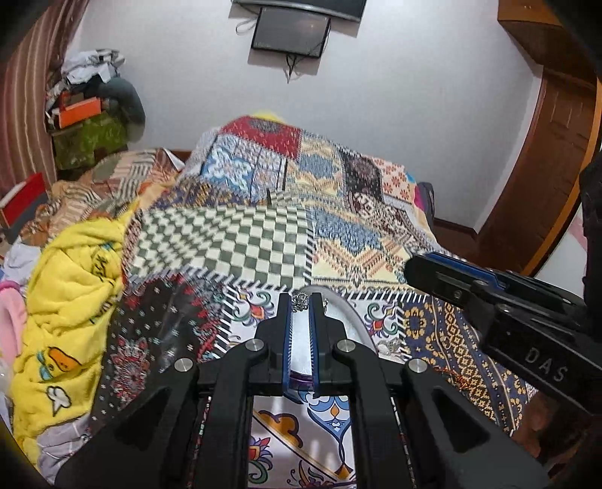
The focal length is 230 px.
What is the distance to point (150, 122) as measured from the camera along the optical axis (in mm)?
1161

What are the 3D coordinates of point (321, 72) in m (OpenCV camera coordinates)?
(0.114, -0.996, 1.083)

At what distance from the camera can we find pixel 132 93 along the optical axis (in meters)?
0.895

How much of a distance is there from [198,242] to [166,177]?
0.671 metres

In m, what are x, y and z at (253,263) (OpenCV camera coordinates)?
(-0.056, 0.024, 0.259)

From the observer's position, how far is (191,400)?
0.052 m

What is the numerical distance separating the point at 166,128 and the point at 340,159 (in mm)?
1249

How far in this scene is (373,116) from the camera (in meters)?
1.267

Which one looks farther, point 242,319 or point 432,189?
point 432,189

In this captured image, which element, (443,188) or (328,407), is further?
(443,188)

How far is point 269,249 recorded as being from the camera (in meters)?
0.276

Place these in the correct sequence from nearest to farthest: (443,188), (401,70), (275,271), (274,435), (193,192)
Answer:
(274,435) → (275,271) → (193,192) → (401,70) → (443,188)

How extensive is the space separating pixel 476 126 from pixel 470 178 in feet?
1.551

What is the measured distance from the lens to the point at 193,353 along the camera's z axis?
174mm

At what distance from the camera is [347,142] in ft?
4.558

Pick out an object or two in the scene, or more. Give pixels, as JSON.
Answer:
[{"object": "yellow blanket", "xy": [71, 285]}, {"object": "small silver ornament", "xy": [301, 302]}, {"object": "wooden door", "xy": [556, 143]}, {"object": "dark screen", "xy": [289, 32]}]

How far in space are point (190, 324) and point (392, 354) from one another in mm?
213

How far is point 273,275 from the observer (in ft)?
0.856
